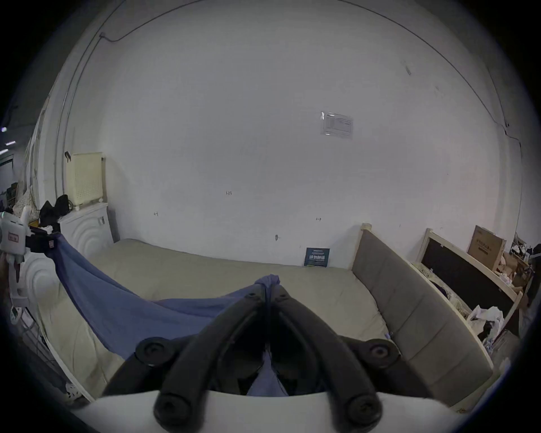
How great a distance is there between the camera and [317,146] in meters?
0.91

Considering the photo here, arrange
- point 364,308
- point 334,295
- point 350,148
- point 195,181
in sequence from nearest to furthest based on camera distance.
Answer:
point 364,308 → point 334,295 → point 350,148 → point 195,181

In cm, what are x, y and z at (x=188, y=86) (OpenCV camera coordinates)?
(-59.6, -94.7, 81.2)

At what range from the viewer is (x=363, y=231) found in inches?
37.85

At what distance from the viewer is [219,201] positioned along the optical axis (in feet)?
3.40

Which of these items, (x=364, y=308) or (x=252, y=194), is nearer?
(x=364, y=308)

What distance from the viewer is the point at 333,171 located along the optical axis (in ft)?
3.10

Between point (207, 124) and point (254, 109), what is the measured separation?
32.4 centimetres

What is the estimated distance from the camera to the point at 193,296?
2.259 feet

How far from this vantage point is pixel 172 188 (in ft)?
3.37

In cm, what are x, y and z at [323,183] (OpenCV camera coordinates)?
(33.6, -21.1, 96.9)

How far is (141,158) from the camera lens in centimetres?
96.9

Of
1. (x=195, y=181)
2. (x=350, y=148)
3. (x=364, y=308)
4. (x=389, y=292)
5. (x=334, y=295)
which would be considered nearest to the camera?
(x=389, y=292)

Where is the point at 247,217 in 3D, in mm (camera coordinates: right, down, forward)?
(-152, 3, 1055)

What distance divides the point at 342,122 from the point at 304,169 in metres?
0.41

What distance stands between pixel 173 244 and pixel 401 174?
6.136 feet

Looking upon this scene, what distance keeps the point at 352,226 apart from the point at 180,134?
1384 millimetres

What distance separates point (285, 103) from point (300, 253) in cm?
100.7

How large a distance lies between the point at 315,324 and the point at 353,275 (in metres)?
1.09

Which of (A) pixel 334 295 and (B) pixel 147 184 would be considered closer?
(A) pixel 334 295

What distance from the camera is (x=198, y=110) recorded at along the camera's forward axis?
2.853 feet

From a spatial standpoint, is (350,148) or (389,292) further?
(350,148)

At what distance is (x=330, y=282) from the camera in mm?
897
